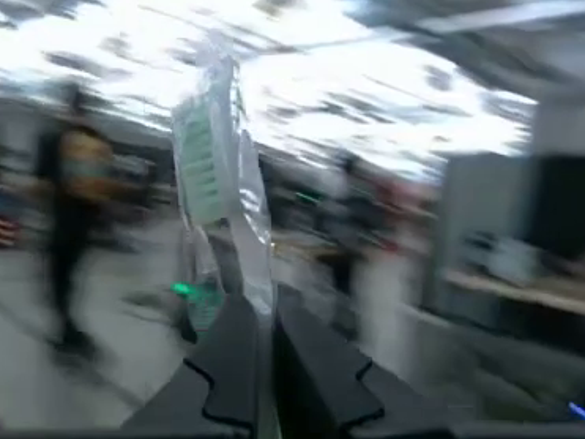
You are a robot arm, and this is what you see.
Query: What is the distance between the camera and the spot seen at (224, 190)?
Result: ~0.1 m
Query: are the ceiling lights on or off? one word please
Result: on
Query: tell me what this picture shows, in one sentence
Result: a dark two-fingered gripper holds up a shiny clear plastic packet with pale green markings, with a motion-blurred, brightly lit indoor space and a person standing on the left behind it.
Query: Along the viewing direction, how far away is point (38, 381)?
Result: ~2.6 m
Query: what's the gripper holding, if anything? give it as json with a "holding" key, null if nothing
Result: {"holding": "clear plastic packet with pale green and white markings"}
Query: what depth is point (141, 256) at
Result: ~5.7 m
